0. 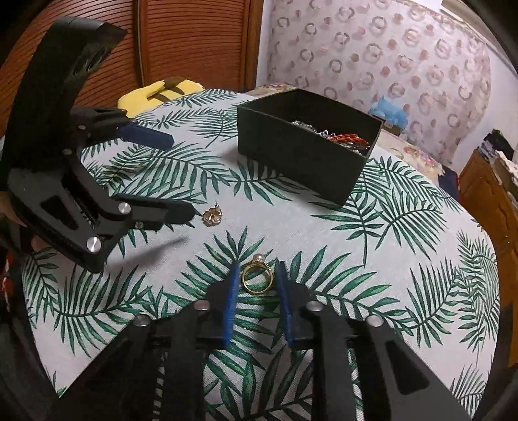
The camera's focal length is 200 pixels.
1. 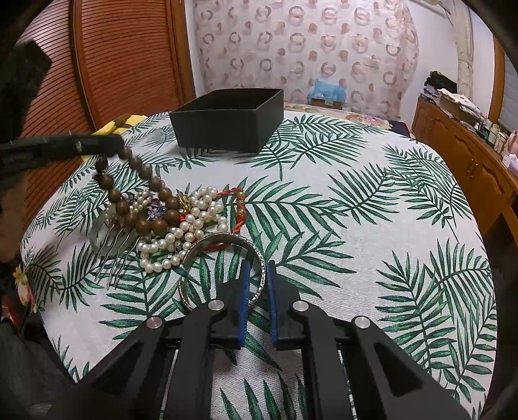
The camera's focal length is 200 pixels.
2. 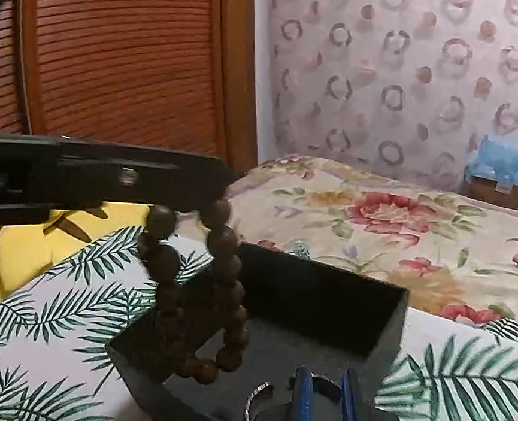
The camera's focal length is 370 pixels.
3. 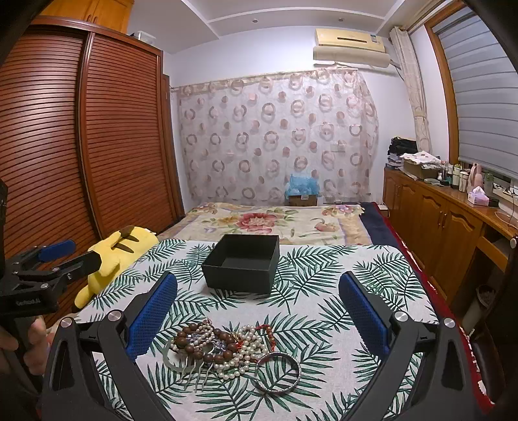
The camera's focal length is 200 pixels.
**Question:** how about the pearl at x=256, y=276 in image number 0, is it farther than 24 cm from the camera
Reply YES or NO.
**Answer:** NO

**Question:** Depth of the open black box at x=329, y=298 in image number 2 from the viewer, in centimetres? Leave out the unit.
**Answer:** 23.2

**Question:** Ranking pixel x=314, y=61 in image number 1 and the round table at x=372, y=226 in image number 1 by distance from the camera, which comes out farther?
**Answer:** pixel x=314, y=61 in image number 1

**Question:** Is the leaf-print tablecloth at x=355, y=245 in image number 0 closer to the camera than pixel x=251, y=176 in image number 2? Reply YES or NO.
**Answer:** YES

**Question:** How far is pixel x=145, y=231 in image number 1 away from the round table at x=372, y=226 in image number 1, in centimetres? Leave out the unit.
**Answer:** 18.6

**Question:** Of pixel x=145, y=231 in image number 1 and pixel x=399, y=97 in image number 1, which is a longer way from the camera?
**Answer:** pixel x=399, y=97 in image number 1

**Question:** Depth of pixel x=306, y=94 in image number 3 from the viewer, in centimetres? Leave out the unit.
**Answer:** 181.9

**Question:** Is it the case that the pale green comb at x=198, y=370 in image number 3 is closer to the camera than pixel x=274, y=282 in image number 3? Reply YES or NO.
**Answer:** YES

